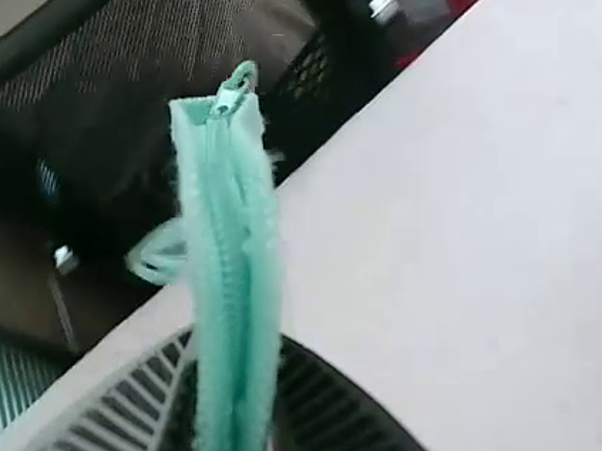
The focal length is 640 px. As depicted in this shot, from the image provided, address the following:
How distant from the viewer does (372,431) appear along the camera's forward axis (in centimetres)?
9.9

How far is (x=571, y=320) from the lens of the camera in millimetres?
327

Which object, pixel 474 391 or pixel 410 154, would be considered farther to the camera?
pixel 410 154

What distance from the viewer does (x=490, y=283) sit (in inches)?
14.12

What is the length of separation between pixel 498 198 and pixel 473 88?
93mm

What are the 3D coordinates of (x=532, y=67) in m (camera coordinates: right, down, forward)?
(0.148, -0.102, 0.425)

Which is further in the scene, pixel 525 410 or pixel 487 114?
pixel 487 114

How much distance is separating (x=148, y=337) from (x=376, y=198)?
195 mm

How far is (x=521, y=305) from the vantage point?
0.344 meters

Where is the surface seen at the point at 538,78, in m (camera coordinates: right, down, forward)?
(0.149, -0.092, 0.418)

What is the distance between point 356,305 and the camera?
0.393m

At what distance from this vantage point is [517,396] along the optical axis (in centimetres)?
31.9

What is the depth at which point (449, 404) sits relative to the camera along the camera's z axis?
13.12 inches

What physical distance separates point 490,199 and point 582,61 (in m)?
0.107

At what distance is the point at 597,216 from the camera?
13.79 inches

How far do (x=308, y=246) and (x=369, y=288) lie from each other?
6.0 cm

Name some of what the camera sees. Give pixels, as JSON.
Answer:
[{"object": "mint-green fabric zip pouch", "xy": [226, 204]}]
